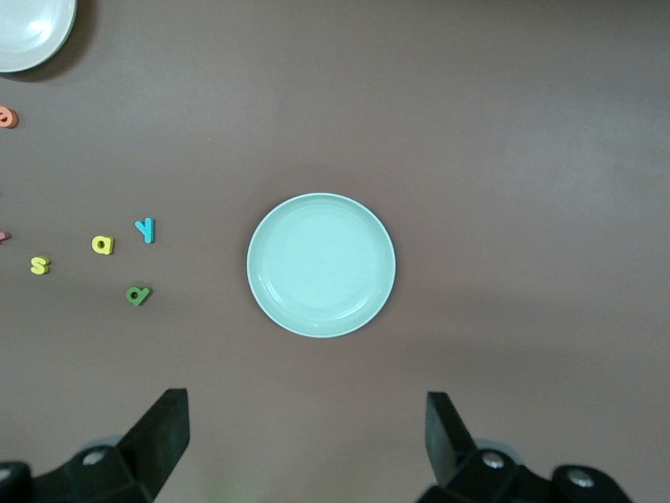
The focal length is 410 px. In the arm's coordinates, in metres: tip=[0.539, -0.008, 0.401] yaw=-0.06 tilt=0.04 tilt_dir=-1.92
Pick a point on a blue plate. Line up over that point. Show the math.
Blue plate: pixel (321, 257)
Going straight down, the gripper lands at: (330, 251)
Offset right in the image ≈ -0.012 m
Offset up in the image ≈ -0.009 m
Image right, in the arm's axes = (cos(yaw), sin(yaw)) = (cos(-0.06), sin(-0.06)) = (0.998, -0.060)
Image up, in the arm's axes = (-sin(yaw), cos(yaw)) = (0.060, 0.998)
Move = offset right × image right + offset up × image up = -0.012 × (0.998, -0.060) + (-0.009) × (0.060, 0.998) = (-0.013, -0.008) m
Target = tip + move = (0.539, -0.008) + (-0.013, -0.008) = (0.526, -0.016) m
Length of the move = √((-0.013)² + (-0.008)²) = 0.015 m
Lined up already (within 0.02 m)? 0.015 < 0.02, so yes
